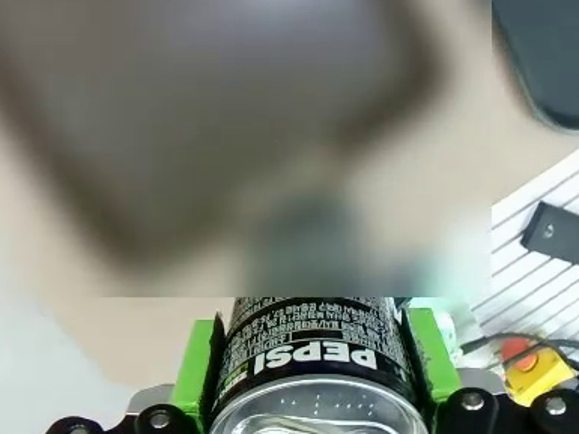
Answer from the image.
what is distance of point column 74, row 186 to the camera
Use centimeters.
It's 38.8 centimeters away.

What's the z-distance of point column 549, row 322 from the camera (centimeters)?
Approximately 68.2 centimeters.

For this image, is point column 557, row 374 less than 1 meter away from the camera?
Yes

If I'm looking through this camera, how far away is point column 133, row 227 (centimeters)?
It's roughly 40.6 centimeters from the lens.

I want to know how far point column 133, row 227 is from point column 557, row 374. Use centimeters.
Approximately 56.3 centimeters.

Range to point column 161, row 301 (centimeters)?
Estimated at 43.7 centimeters.

